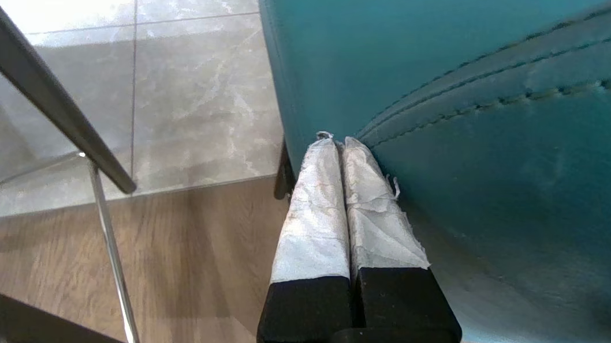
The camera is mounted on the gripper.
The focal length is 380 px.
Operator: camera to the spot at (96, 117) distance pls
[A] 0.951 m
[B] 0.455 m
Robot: [A] 0.951 m
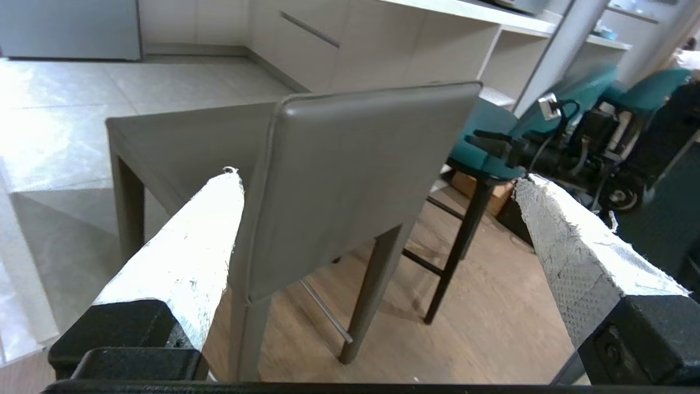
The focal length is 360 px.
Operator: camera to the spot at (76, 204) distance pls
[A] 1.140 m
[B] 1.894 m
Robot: [A] 1.140 m
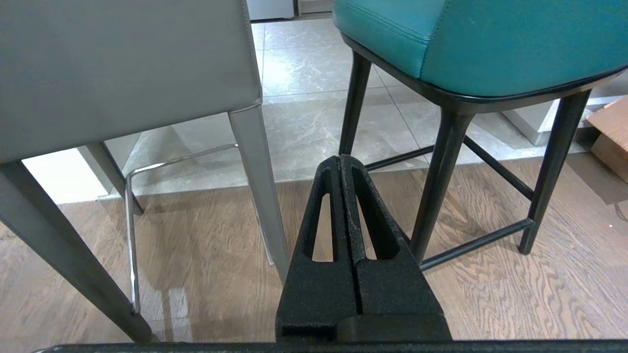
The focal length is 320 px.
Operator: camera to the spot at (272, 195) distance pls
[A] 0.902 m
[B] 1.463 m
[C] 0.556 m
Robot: [C] 0.556 m
